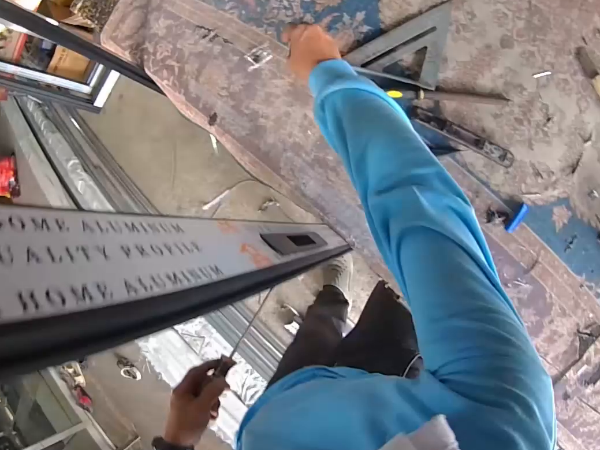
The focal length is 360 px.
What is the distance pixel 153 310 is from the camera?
0.13m

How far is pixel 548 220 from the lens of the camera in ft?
1.57

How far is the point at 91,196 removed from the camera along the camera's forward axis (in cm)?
188.7

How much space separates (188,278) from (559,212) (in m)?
0.58

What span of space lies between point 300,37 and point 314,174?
9.29 inches

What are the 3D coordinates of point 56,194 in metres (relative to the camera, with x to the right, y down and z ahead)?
(-1.573, -0.174, 1.908)

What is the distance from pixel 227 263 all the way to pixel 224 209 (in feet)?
4.51

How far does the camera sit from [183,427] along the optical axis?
44.3cm

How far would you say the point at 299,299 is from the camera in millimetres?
1536

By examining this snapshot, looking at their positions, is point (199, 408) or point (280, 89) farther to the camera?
point (280, 89)

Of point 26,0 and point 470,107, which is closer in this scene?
point 470,107

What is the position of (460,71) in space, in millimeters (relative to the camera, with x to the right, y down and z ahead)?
(272, -246, 508)

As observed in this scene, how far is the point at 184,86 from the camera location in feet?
2.28

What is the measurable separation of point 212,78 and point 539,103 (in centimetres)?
62.5

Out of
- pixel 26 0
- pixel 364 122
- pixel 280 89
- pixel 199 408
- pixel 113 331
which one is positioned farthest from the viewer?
pixel 26 0

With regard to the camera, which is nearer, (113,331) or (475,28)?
(113,331)

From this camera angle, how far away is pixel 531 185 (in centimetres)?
48.8

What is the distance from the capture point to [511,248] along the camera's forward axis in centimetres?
50.6

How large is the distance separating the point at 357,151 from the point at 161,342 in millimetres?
1719

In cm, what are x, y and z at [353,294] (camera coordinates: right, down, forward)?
(21.1, 26.9, 135.3)

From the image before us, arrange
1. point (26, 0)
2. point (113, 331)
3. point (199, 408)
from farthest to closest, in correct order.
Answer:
point (26, 0) > point (199, 408) > point (113, 331)

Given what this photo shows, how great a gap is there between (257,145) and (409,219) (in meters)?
0.41

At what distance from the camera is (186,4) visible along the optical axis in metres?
0.67
